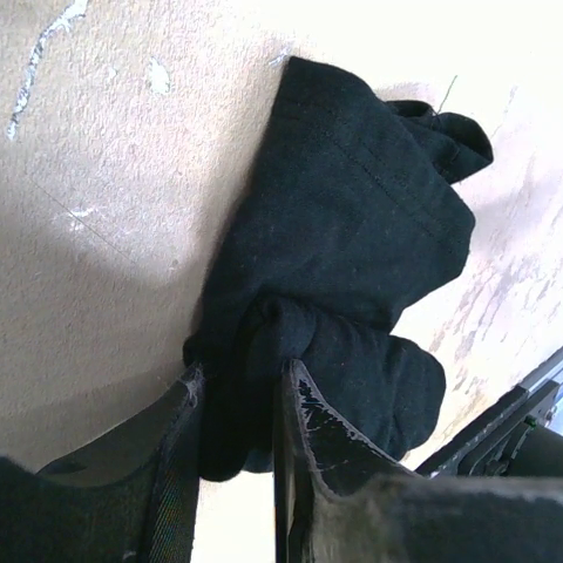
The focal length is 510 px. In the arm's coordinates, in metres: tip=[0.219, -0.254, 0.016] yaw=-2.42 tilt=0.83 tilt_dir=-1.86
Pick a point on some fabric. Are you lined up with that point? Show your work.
Fabric: at (347, 237)
Going straight down, the gripper lands at: (250, 371)
Error right in the picture: about 0.040 m
Error up in the picture: about 0.033 m
Picture right, in the arm's axes = (cos(yaw), sin(yaw)) = (cos(-2.42), sin(-2.42)) = (-0.751, -0.661)
Picture up, in the arm's axes = (-sin(yaw), cos(yaw)) = (0.661, -0.751)
Move = error right * picture right + error up * picture up = 0.040 * (-0.751, -0.661) + 0.033 * (0.661, -0.751) = (-0.008, -0.051) m
Target = tip + move = (0.219, -0.254) + (-0.008, -0.051) = (0.211, -0.305) m
Length of the move = sqrt((-0.008)^2 + (-0.051)^2) = 0.052 m
Lined up (within 0.02 m)? 0.052 >= 0.02, so no
